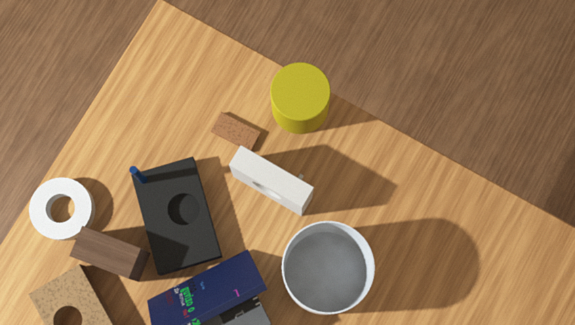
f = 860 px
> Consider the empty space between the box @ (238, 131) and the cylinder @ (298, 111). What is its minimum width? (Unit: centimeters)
2
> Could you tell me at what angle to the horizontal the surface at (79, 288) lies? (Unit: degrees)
0
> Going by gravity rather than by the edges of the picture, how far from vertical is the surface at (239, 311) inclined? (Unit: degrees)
90
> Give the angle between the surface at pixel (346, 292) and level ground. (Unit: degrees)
0
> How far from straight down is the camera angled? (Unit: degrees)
11
